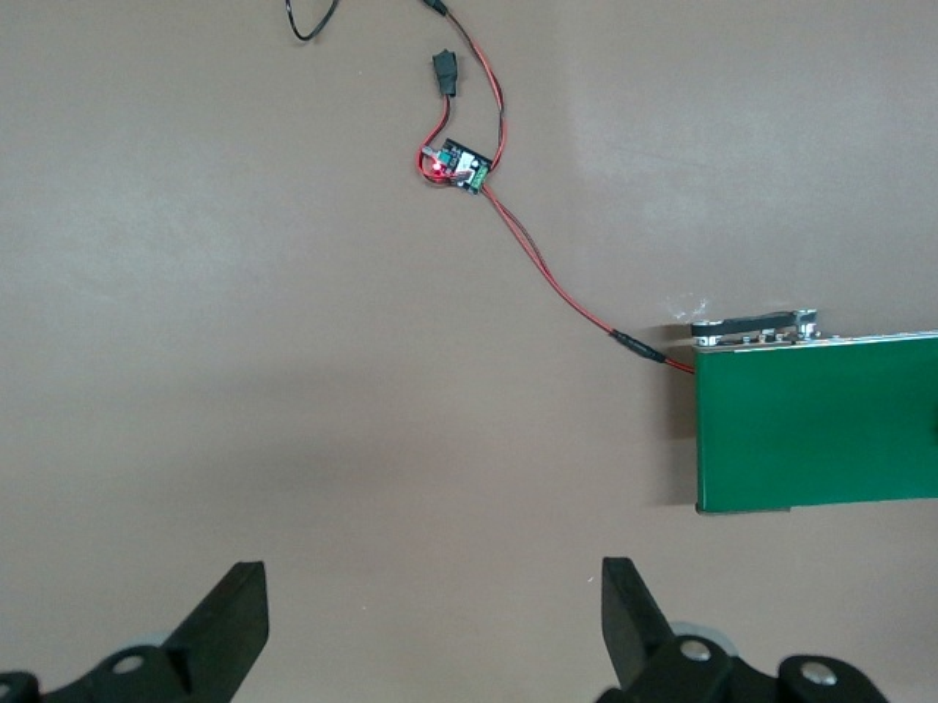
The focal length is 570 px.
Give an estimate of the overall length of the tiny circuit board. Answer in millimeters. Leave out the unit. 51
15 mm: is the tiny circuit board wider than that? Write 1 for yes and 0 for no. 1
